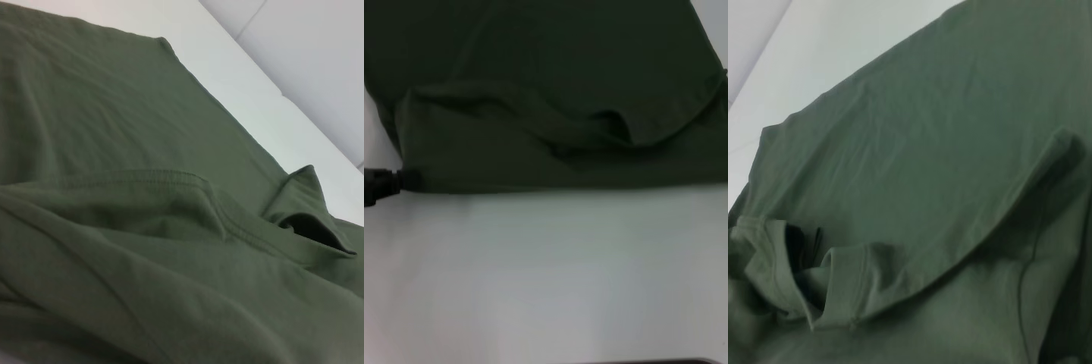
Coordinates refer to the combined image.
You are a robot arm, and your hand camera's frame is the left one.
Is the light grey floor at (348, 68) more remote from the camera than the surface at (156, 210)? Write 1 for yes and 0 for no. 1
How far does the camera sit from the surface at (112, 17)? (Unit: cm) 62.2 centimeters
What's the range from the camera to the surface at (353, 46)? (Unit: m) 0.899 meters
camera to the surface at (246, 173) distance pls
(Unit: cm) 52.6 centimeters
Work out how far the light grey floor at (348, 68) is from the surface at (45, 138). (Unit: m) 0.727 meters
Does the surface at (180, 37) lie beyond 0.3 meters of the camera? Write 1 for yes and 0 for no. 1
